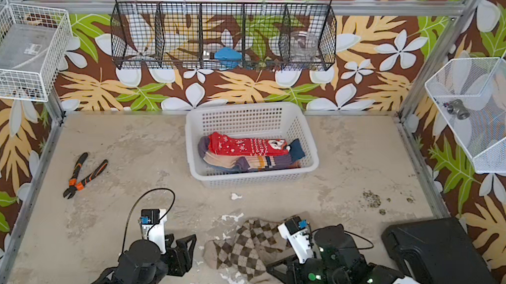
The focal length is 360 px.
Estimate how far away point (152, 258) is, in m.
0.628
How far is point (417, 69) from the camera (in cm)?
113.2
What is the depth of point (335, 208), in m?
1.002
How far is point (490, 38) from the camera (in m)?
0.885
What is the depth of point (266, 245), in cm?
91.6
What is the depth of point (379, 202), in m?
1.018
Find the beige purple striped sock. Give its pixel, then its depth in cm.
(292, 159), 104.9 cm
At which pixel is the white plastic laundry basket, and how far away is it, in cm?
(253, 141), 109.9 cm
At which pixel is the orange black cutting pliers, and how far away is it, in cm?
(74, 185), 103.4 cm
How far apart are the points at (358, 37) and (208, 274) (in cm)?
78.1
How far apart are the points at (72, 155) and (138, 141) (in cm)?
20.4
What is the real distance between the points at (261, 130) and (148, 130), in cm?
36.9
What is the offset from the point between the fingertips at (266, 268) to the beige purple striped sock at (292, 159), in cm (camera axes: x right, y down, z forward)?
10.6, -24.2, 22.6
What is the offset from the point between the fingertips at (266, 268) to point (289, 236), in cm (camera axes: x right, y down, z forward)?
3.9, -8.5, -5.6
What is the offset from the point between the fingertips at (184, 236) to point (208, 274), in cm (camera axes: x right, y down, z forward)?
5.5, 10.8, 5.5
